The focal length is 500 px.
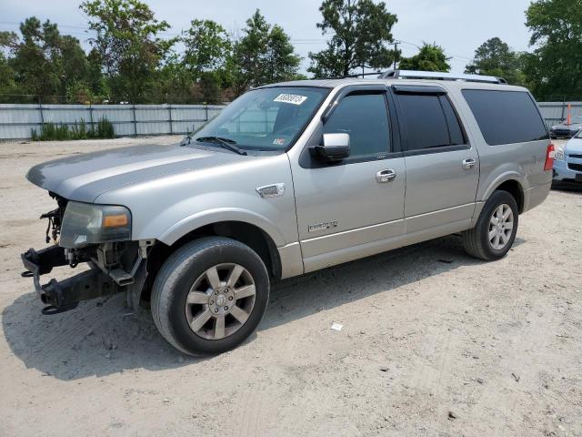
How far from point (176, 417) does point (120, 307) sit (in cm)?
171

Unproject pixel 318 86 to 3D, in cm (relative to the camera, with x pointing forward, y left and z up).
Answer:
(431, -24, 114)

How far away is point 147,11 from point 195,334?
132ft

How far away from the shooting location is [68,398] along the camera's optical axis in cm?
307

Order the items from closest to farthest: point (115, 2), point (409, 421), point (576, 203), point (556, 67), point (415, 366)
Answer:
point (409, 421)
point (415, 366)
point (576, 203)
point (115, 2)
point (556, 67)

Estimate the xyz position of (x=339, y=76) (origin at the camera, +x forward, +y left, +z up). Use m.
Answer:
(4.85, -0.47, 1.37)

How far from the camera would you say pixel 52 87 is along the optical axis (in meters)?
44.3

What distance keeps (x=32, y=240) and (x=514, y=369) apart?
558 centimetres

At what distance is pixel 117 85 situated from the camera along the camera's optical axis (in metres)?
38.3

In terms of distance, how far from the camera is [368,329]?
4.01m

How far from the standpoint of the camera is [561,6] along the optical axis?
50.4 meters

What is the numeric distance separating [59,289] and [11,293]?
1738 millimetres

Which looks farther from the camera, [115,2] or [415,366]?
[115,2]

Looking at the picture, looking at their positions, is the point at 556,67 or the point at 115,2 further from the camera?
the point at 556,67

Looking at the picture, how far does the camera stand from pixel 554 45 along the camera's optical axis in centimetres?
5119

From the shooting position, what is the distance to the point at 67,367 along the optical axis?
11.3 ft

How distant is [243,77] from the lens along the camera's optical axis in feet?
166

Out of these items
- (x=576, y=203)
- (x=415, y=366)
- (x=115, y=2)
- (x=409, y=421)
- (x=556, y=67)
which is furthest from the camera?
(x=556, y=67)

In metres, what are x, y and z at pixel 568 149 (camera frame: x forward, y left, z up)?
(10.34, -5.75, 1.42)

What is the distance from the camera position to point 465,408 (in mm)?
2988

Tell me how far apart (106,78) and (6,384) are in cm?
3936

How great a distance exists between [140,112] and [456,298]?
94.9 ft
